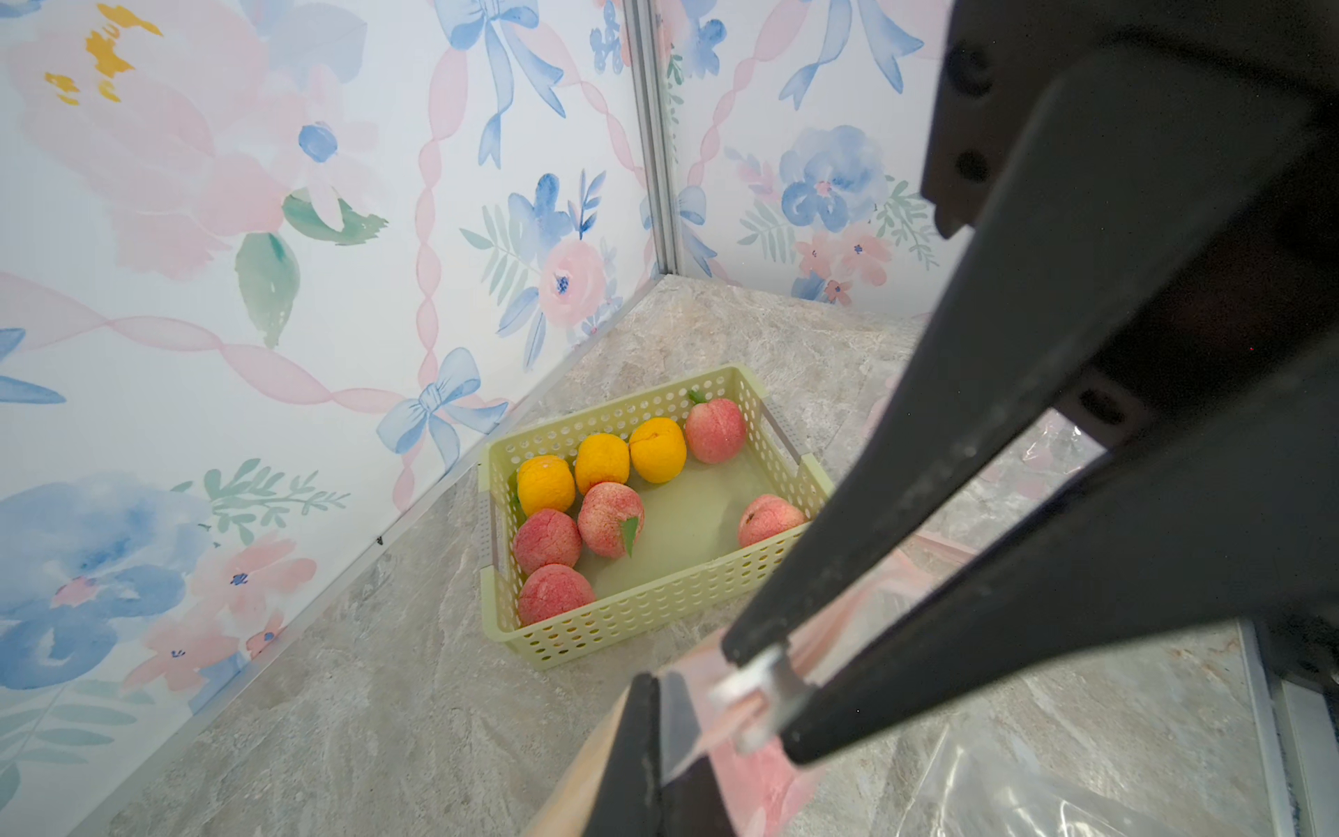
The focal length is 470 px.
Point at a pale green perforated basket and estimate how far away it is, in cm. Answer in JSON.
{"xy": [685, 570], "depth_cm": 35.8}
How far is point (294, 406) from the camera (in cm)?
44.3
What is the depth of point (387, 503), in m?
0.54
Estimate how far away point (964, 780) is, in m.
0.32
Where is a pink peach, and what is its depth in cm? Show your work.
Location: (546, 542)
Endpoints: (512, 546), (579, 533)
Apparent span = √((579 - 512)² + (546 - 533)²) = 68 px
Real span ≈ 6.0 cm
Distance = focal length × real span / apparent span = 470 × 6.0 / 68 = 41.5 cm
